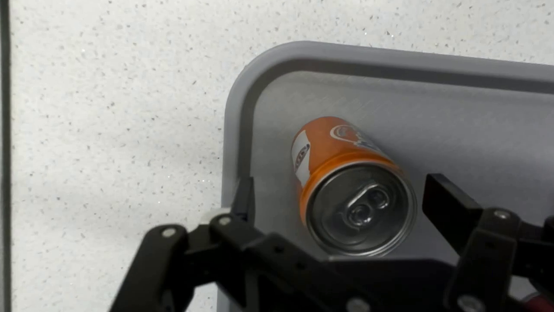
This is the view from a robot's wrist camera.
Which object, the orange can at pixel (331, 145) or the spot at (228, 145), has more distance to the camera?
the spot at (228, 145)

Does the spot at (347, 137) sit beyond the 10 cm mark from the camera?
yes

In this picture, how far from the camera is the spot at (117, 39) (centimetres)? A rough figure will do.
~23 cm

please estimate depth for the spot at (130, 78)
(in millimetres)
~234 mm

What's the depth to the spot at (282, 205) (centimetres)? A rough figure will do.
~27 cm

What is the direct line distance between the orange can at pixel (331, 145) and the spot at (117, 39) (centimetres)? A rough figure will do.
~17 cm

